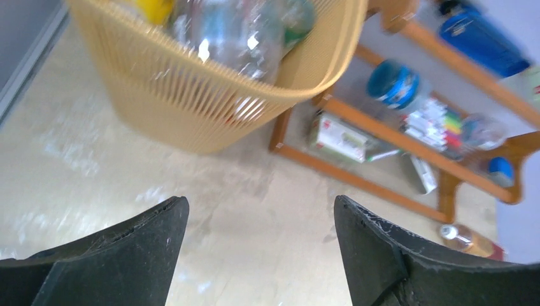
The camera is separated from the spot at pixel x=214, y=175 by 0.47 m.
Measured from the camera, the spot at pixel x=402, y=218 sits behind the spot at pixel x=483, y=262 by 0.56 m.
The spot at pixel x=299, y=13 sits 0.33 m from the camera.
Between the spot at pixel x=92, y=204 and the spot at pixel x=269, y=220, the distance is 0.27 m.
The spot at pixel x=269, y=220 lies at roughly 0.49 m from the camera.
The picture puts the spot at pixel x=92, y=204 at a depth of 0.39 m.
